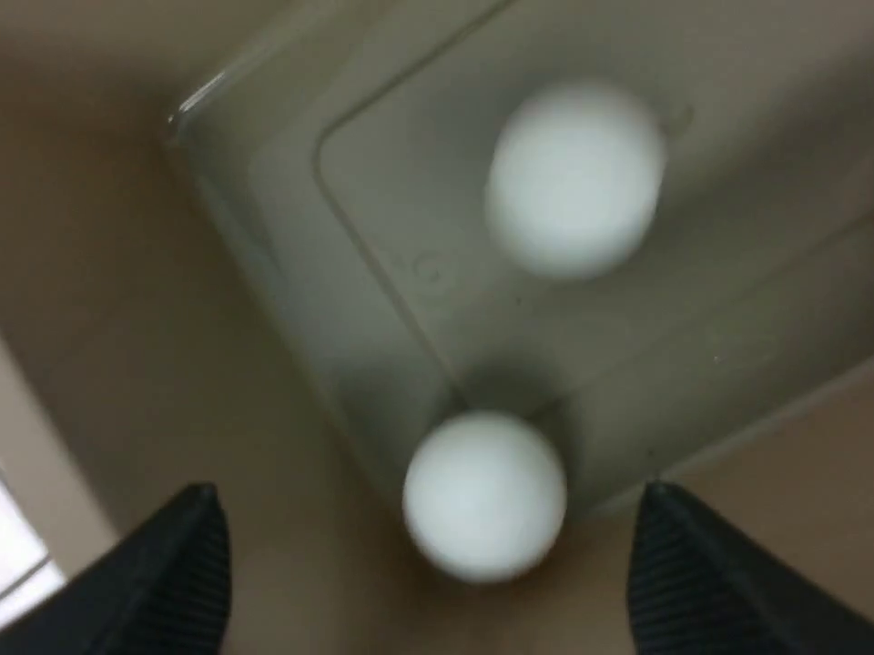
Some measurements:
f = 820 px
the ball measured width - 48 mm.
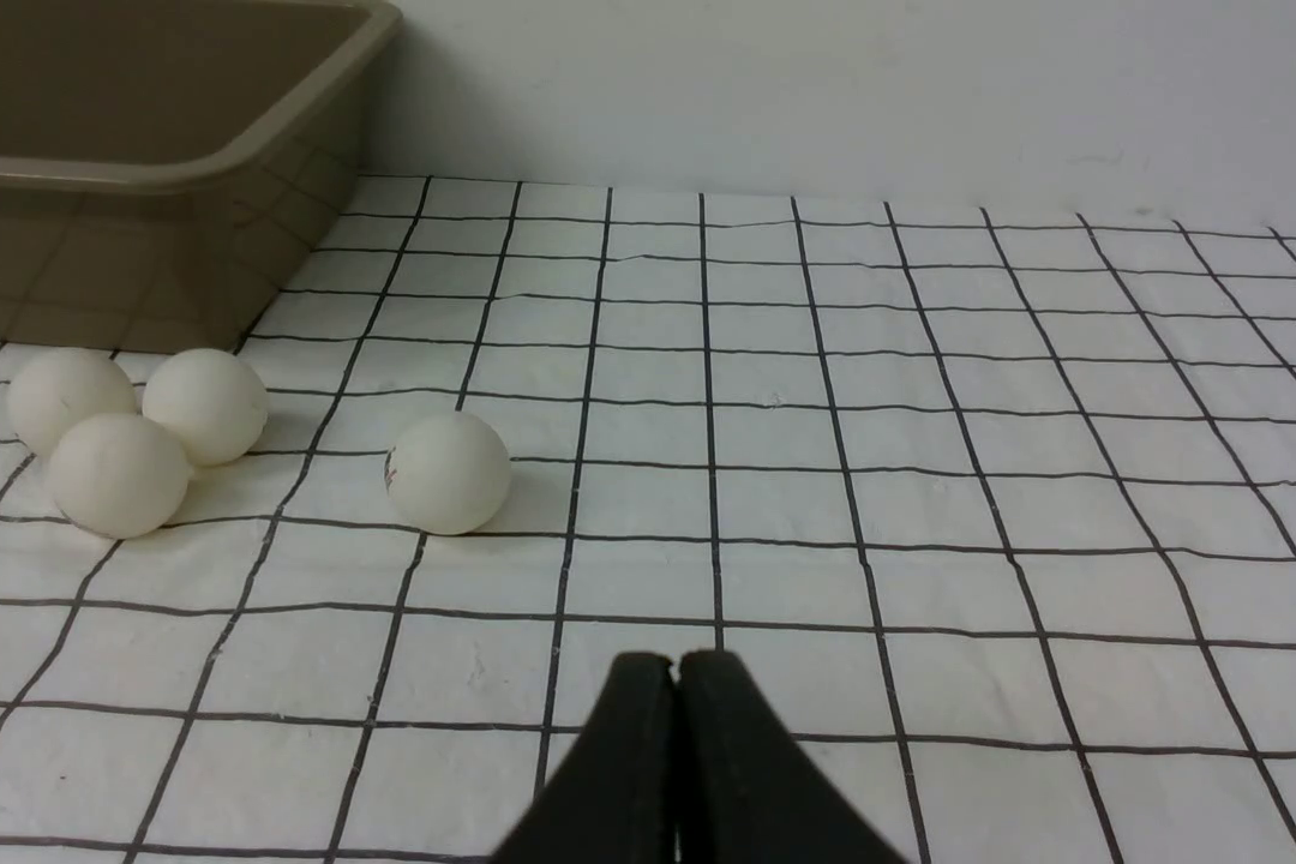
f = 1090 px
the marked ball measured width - 40 mm.
